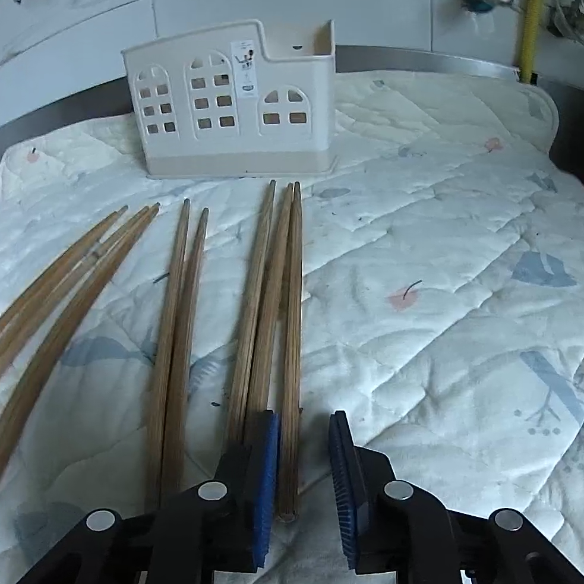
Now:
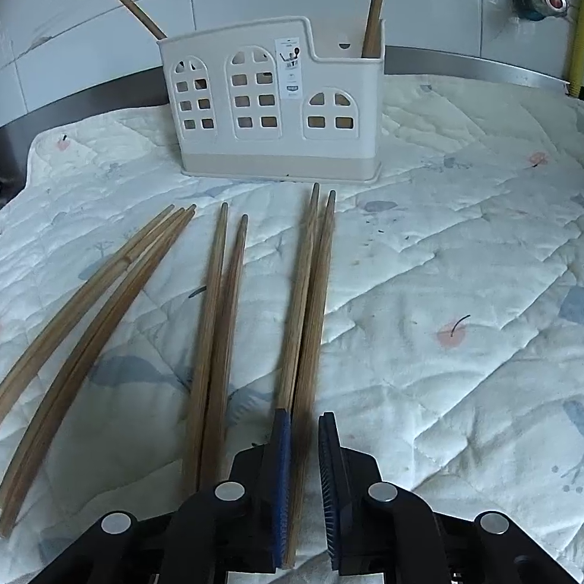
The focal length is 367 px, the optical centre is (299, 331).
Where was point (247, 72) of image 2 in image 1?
[205, 76]
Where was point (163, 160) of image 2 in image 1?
[129, 166]
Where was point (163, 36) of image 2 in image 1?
[126, 46]
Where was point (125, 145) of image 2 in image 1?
[92, 155]
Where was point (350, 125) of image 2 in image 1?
[303, 119]
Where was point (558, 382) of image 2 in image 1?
[514, 335]
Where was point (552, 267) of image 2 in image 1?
[505, 237]
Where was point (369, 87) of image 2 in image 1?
[320, 83]
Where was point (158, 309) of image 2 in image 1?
[126, 296]
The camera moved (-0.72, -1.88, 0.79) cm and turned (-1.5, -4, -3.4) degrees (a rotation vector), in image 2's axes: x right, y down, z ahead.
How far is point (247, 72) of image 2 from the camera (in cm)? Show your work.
Match in image 1: (205, 76)
Lens distortion: too large to triangulate
Depth by eye ≈ 23.3 cm
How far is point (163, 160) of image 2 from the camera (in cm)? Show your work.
Match in image 1: (129, 166)
Lens distortion: too large to triangulate
Depth by eye ≈ 37.0 cm
